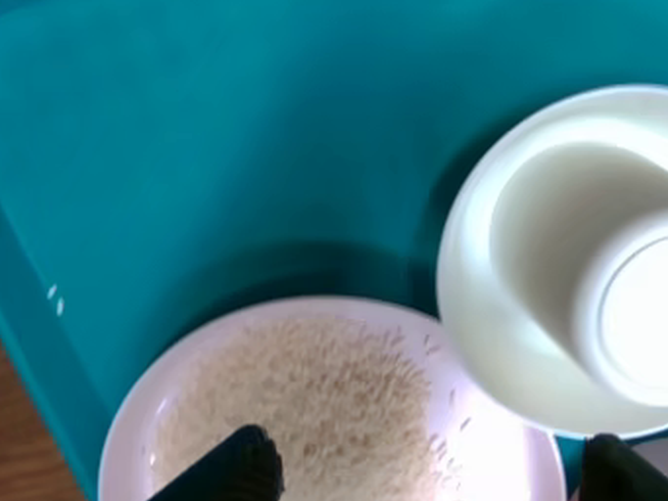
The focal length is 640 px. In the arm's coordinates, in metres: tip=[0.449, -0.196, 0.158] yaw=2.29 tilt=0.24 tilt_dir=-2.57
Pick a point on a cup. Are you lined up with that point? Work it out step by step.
Cup: pixel (635, 271)
Where the gripper would land: (414, 234)
Error right in the image ≈ 0.056 m
Error up in the image ≈ 0.009 m (as if seen from straight overhead; perspective puts the point's pixel below the landing spot)
Image right, in the arm's axes = (cos(yaw), sin(yaw)) = (cos(2.29), sin(2.29)) = (-0.659, 0.752)
Image up, in the arm's axes = (-sin(yaw), cos(yaw)) = (-0.752, -0.659)
Move = error right × image right + error up × image up = 0.056 × (-0.659, 0.752) + 0.009 × (-0.752, -0.659) = (-0.044, 0.036) m
Target = tip + move = (0.449, -0.196) + (-0.044, 0.036) = (0.405, -0.160) m
Length of the move = √((-0.044)² + 0.036²) = 0.057 m
Lined up (within 0.02 m)? 0.057 ≥ 0.02, so no
